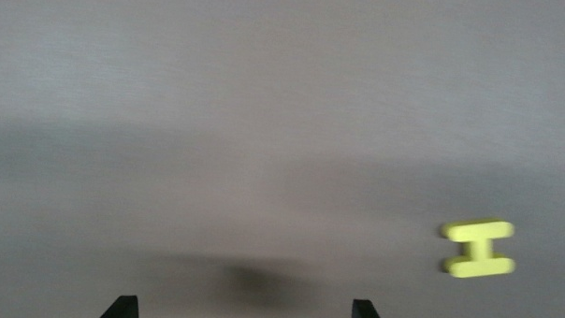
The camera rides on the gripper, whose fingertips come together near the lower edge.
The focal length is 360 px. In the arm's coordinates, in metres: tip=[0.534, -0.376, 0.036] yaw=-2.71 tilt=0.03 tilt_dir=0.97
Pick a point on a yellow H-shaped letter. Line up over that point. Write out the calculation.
Yellow H-shaped letter: at (476, 234)
Going straight down, the gripper lands at: (252, 280)
Offset right in the image ≈ 0.123 m
Offset up in the image ≈ 0.027 m
Image right, in the arm's axes = (cos(yaw), sin(yaw)) = (cos(-2.71), sin(-2.71)) = (-0.908, -0.418)
Image up, in the arm's axes = (-sin(yaw), cos(yaw)) = (0.418, -0.908)
Move = offset right × image right + offset up × image up = 0.123 × (-0.908, -0.418) + 0.027 × (0.418, -0.908) = (-0.100, -0.076) m
Target = tip + move = (0.534, -0.376) + (-0.100, -0.076) = (0.434, -0.452) m
Distance to move = √((-0.100)² + (-0.076)²) = 0.126 m
Lined up already (within 0.02 m)? 0.126 ≥ 0.02, so no
